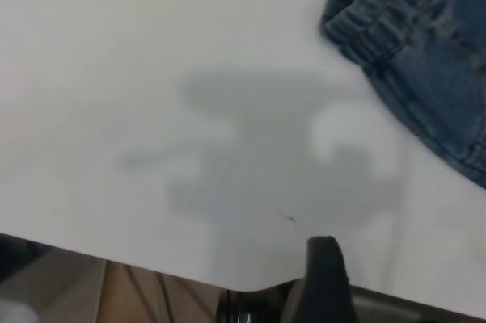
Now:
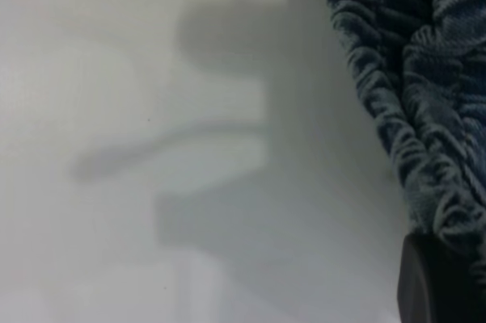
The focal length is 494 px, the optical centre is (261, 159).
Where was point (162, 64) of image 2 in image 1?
out of view
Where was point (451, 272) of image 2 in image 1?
on the gripper
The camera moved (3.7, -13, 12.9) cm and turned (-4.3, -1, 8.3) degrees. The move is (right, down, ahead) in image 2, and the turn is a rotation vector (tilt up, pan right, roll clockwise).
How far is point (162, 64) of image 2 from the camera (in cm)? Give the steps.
Match in image 1: out of view, so can't triangulate
Estimated depth ≈ 19.7 cm
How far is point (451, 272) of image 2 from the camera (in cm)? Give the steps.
Match in image 1: it moves with the camera, so can't triangulate
Estimated depth ≈ 10.6 cm
